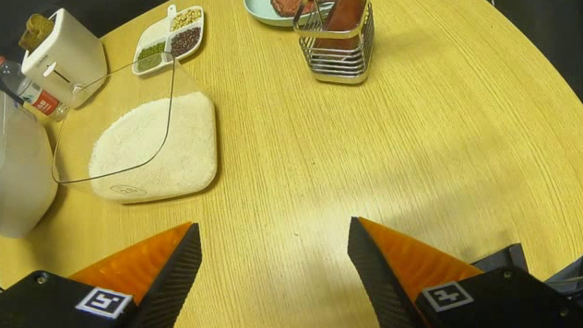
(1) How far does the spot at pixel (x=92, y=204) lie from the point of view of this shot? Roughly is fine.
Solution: 39 cm
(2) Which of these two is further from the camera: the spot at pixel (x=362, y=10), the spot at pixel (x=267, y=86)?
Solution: the spot at pixel (x=267, y=86)
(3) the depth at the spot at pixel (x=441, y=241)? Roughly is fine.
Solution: 25 cm
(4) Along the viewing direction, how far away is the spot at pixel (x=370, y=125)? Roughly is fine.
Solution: 31 cm
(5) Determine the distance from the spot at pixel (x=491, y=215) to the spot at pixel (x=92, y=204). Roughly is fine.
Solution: 53 cm
